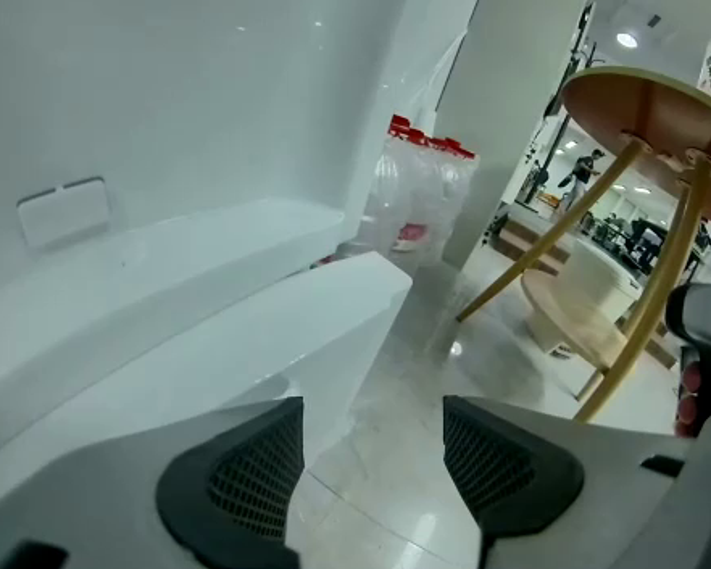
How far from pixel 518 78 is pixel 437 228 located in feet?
2.34

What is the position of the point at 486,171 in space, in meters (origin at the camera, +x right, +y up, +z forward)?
(0.546, 0.479, 0.881)

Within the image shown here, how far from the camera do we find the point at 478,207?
3.146 ft

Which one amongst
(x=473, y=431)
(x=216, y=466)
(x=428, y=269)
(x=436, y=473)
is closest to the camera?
(x=216, y=466)

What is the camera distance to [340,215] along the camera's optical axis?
141mm

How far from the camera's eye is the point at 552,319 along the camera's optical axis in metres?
0.40

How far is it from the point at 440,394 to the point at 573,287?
63.5 centimetres

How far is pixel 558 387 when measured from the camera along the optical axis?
62.5cm

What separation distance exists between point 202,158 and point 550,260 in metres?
1.98

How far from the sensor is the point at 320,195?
0.447ft

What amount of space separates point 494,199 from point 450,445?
1.08 meters

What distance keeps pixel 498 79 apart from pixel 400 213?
828 millimetres

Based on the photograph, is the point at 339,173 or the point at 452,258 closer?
the point at 339,173

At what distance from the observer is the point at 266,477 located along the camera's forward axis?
66mm

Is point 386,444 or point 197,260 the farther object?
point 386,444

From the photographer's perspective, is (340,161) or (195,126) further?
(340,161)

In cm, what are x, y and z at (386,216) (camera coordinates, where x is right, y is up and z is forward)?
(6.1, 13.8, 47.7)

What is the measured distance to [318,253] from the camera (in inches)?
5.45

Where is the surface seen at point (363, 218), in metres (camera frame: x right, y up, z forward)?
(0.014, 0.126, 0.453)

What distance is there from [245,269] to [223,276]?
11 millimetres

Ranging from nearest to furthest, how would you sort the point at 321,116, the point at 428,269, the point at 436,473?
the point at 321,116 → the point at 436,473 → the point at 428,269

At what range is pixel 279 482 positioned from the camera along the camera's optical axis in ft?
0.24

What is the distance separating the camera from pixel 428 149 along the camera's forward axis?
24.54 inches
